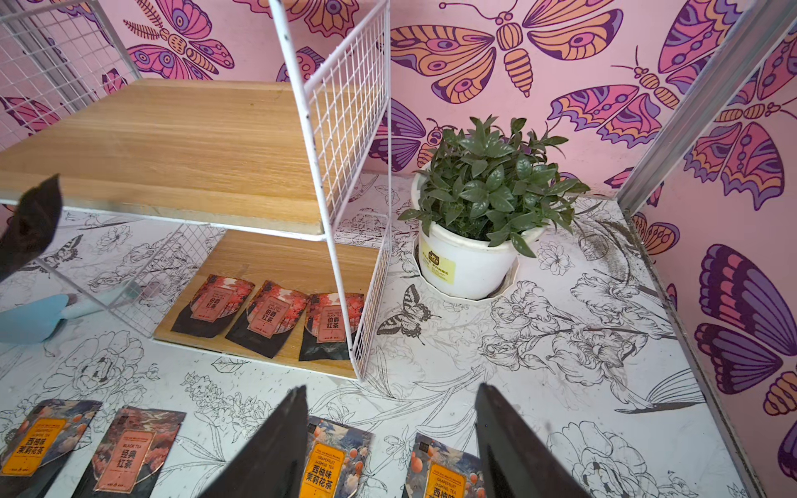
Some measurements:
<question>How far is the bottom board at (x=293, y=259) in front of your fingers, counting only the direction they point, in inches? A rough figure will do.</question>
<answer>13 in</answer>
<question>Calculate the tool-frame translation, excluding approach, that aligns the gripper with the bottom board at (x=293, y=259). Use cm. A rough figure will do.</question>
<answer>16 cm to the left; 14 cm down</answer>
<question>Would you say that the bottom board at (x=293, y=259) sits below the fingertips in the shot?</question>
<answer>no</answer>
